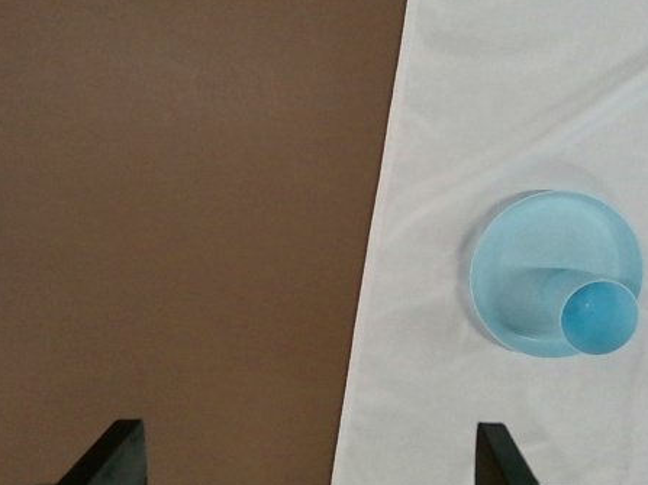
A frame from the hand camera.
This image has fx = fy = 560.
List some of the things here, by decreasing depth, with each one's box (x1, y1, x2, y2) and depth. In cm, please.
- blue plate: [470, 191, 644, 358], 60.6 cm
- blue plastic cup: [502, 268, 639, 355], 55.9 cm

